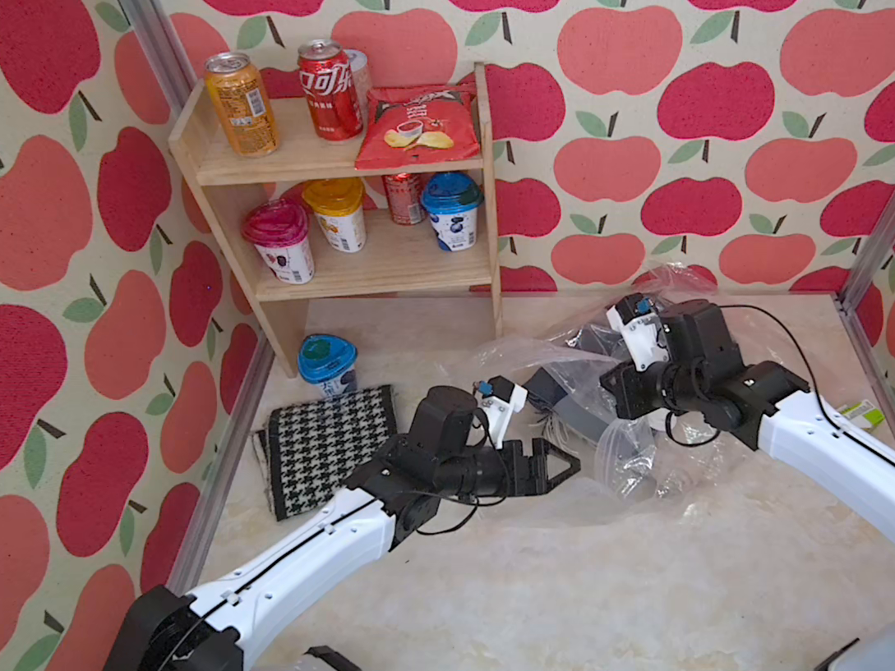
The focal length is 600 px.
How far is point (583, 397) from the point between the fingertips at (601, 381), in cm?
6.3
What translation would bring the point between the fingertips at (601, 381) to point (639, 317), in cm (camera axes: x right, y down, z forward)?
3.5, -8.3, -10.3
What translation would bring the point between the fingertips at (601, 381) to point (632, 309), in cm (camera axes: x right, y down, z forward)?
2.7, -9.3, -9.8
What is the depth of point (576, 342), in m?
0.932
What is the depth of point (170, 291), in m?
0.914
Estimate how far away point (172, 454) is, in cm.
89.2
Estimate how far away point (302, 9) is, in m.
0.859
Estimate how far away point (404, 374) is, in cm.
111.6
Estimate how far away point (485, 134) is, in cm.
77.2
